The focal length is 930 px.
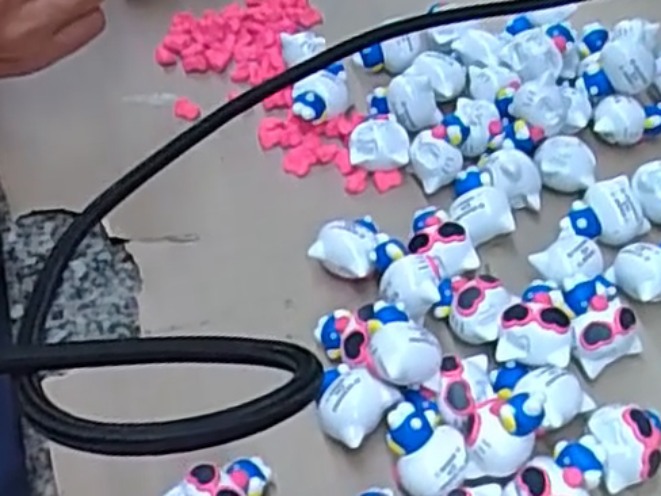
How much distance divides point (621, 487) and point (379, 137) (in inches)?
6.80

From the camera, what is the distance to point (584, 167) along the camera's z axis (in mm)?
378

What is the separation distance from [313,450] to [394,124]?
0.492ft

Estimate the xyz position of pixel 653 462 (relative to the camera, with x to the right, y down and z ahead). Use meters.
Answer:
(0.105, 0.070, 0.298)

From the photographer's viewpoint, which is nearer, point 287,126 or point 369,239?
point 369,239

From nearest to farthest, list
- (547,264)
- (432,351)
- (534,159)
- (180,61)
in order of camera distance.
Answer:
(432,351) → (547,264) → (534,159) → (180,61)

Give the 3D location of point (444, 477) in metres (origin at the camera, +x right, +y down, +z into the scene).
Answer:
(0.037, 0.074, 0.297)

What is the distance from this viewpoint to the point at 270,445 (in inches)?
12.75

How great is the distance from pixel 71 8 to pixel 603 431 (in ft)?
0.878

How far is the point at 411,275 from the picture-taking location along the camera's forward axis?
331 mm

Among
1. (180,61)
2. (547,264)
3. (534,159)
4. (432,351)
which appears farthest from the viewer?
(180,61)

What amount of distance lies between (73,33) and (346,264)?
15.9cm

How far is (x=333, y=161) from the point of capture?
40.6 cm

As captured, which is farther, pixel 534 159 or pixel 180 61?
pixel 180 61

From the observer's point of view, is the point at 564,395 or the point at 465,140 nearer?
the point at 564,395

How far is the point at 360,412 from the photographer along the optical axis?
0.309 meters

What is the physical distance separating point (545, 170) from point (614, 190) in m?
0.029

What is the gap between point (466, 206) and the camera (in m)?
0.366

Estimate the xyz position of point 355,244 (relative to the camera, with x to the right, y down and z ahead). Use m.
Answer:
(0.010, -0.001, 0.353)

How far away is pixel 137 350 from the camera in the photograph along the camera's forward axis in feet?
0.629

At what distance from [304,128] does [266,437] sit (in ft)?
0.497

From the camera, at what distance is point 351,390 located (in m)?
0.313

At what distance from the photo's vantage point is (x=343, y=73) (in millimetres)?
426
